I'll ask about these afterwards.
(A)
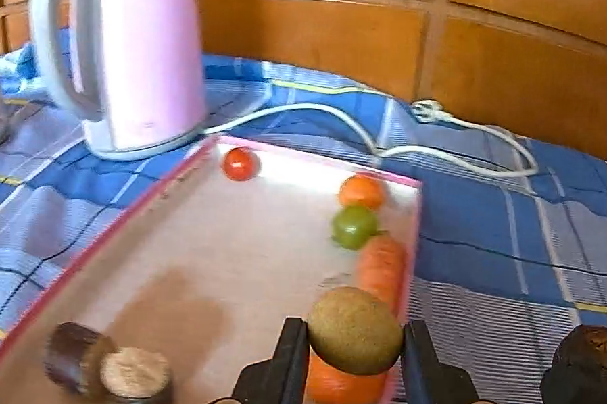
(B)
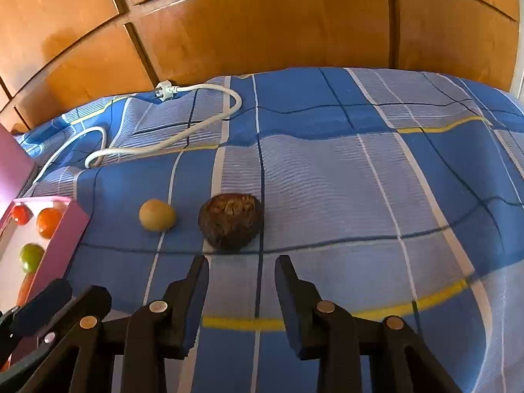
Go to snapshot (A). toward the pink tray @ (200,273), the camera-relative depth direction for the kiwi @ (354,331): farther
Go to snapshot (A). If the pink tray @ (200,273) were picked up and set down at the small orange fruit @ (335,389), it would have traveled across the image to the right.
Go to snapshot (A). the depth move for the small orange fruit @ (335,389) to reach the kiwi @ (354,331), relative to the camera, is closer
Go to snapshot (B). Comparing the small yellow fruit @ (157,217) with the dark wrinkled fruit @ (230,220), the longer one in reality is the dark wrinkled fruit.
